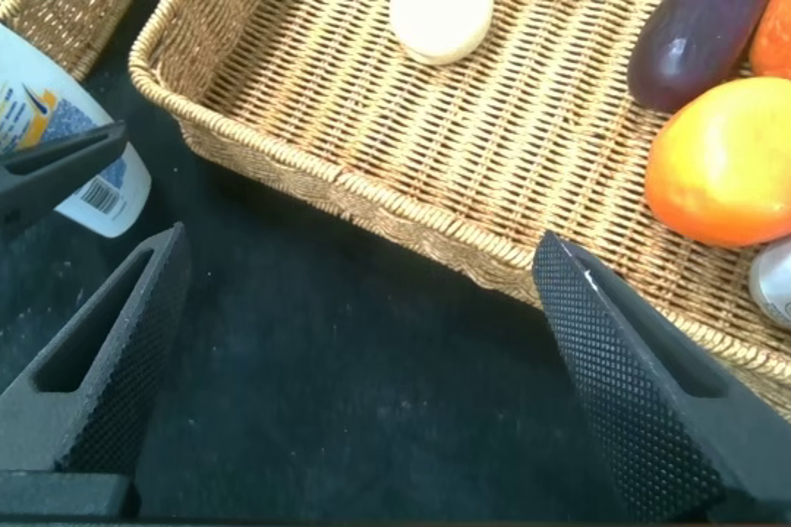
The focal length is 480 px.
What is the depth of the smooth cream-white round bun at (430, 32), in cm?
26.9
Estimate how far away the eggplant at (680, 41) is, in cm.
22.0
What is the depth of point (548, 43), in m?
0.280
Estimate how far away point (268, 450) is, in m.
0.258
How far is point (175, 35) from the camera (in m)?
0.259
